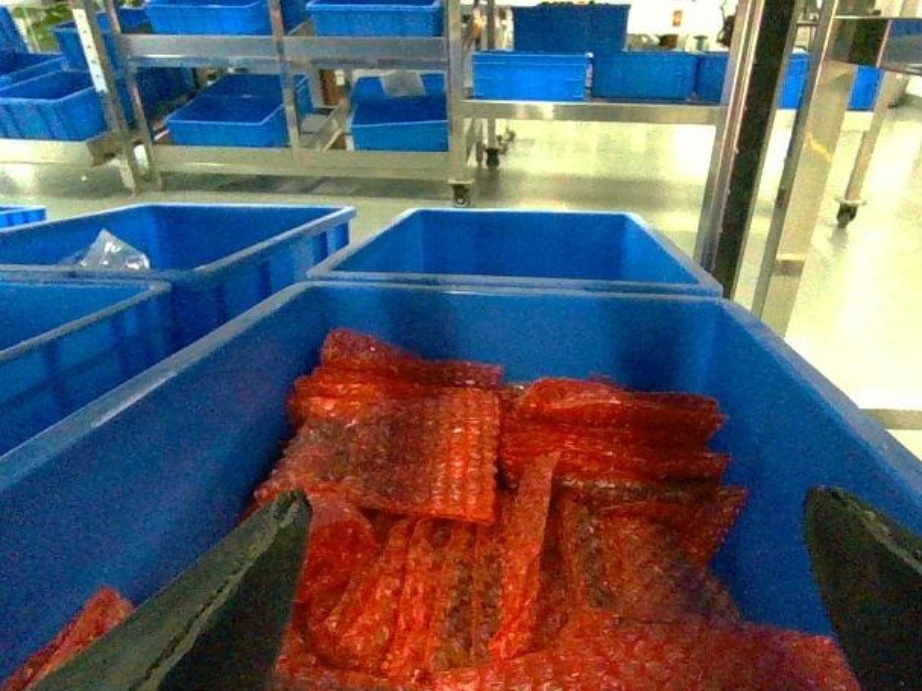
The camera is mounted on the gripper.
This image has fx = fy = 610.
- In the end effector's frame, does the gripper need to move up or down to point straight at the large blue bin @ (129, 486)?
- down
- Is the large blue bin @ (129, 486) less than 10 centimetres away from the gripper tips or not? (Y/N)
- N
